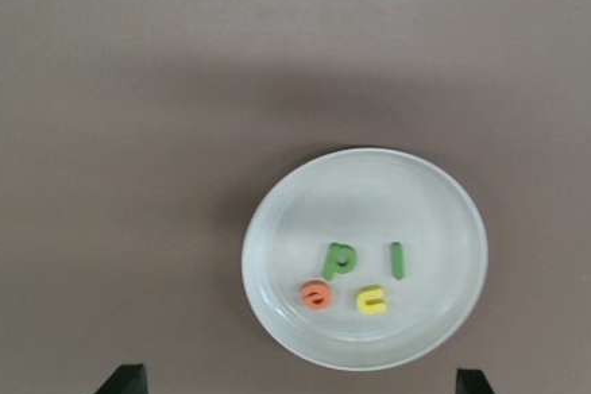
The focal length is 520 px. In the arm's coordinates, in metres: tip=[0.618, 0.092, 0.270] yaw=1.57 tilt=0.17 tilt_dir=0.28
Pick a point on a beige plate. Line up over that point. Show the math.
Beige plate: at (351, 200)
Going straight down, the gripper lands at: (308, 175)
Gap right in the image ≈ 0.035 m
Gap up in the image ≈ -0.025 m
Image right, in the arm's axes = (cos(yaw), sin(yaw)) = (cos(1.57), sin(1.57)) = (0.001, 1.000)
Image up, in the arm's axes = (-sin(yaw), cos(yaw)) = (-1.000, 0.001)
Move = gap right * image right + gap up * image up = 0.035 * (0.001, 1.000) + (-0.025) * (-1.000, 0.001) = (0.025, 0.035) m
Target = tip + move = (0.618, 0.092) + (0.025, 0.035) = (0.643, 0.127) m
Distance to move = sqrt(0.025^2 + 0.035^2) = 0.043 m
Lined up to begin with (within 0.02 m)? 0.043 >= 0.02, so no
